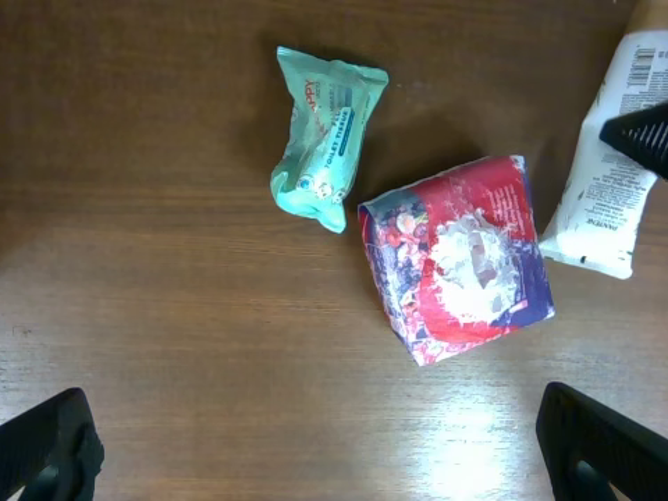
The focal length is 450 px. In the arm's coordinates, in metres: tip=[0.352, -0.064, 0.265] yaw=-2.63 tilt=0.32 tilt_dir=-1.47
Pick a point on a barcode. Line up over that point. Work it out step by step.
Barcode: at (640, 71)
Where the gripper would land: (271, 238)
Error right in the picture ≈ 0.260 m
Error up in the picture ≈ 0.127 m
Picture right, in the arm's axes = (cos(yaw), sin(yaw)) = (cos(-2.63), sin(-2.63)) = (-0.872, -0.490)
Picture up, in the arm's axes = (-sin(yaw), cos(yaw)) = (0.490, -0.872)
Move = error right × picture right + error up × picture up = 0.260 × (-0.872, -0.490) + 0.127 × (0.490, -0.872) = (-0.164, -0.238) m
Target = tip + move = (0.352, -0.064) + (-0.164, -0.238) = (0.188, -0.302) m
Length of the move = √((-0.164)² + (-0.238)²) = 0.289 m
Lined up before moving (within 0.02 m)? 0.289 ≥ 0.02, so no
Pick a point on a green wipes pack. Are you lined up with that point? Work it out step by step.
Green wipes pack: at (334, 88)
Where the gripper would land: (271, 238)
Error right in the picture ≈ 0.042 m
Error up in the picture ≈ 0.110 m
Picture right, in the arm's axes = (cos(yaw), sin(yaw)) = (cos(-2.63), sin(-2.63)) = (-0.872, -0.490)
Picture up, in the arm's axes = (-sin(yaw), cos(yaw)) = (0.490, -0.872)
Move = error right × picture right + error up × picture up = 0.042 × (-0.872, -0.490) + 0.110 × (0.490, -0.872) = (0.017, -0.117) m
Target = tip + move = (0.352, -0.064) + (0.017, -0.117) = (0.369, -0.181) m
Length of the move = √(0.017² + (-0.117)²) = 0.118 m
Lined up (within 0.02 m)? 0.118 ≥ 0.02, so no
